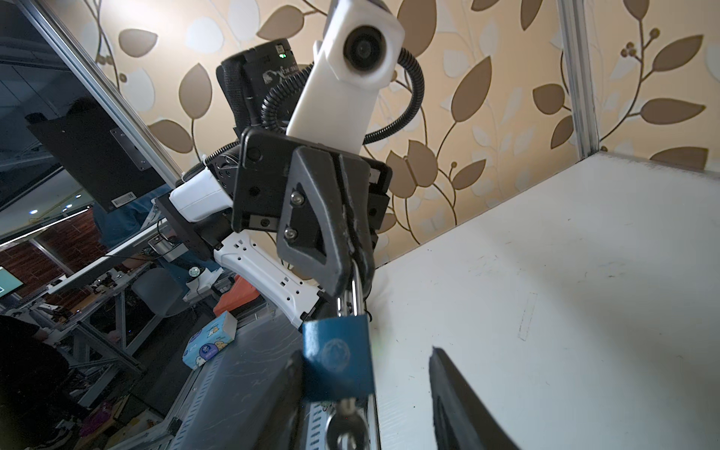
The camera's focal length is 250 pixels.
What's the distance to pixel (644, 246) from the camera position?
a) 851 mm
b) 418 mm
b) 418 mm
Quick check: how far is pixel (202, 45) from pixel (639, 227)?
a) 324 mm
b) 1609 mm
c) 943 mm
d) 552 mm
c) 943 mm
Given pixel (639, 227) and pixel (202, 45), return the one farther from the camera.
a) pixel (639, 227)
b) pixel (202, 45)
b) pixel (202, 45)
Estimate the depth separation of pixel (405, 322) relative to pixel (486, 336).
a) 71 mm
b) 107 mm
b) 107 mm
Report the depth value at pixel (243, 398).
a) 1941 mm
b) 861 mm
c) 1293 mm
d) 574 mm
d) 574 mm
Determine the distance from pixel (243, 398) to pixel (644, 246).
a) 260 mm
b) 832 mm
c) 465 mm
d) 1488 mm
b) 832 mm
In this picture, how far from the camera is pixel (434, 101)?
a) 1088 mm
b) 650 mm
b) 650 mm
